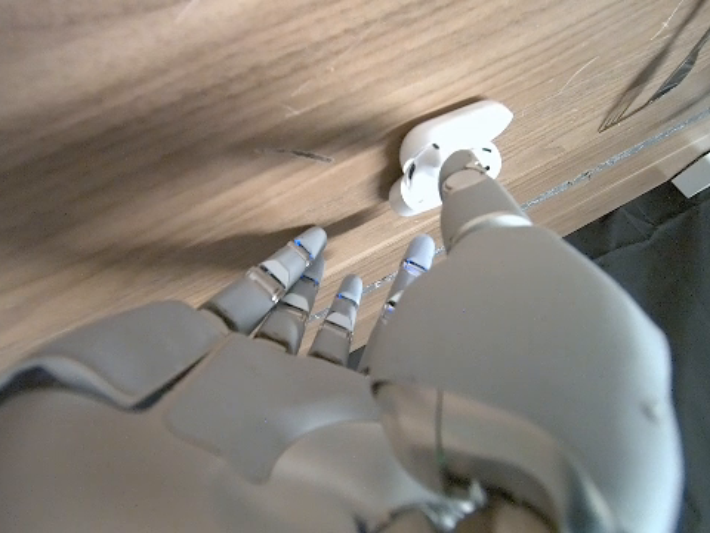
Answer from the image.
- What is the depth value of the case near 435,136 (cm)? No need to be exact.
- approximately 13 cm
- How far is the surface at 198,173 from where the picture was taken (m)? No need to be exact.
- approximately 0.10 m
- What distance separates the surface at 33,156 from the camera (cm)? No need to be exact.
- approximately 8 cm
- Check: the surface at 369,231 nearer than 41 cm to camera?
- yep
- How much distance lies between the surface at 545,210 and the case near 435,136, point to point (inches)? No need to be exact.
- approximately 8 in
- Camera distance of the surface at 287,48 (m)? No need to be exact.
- approximately 0.09 m
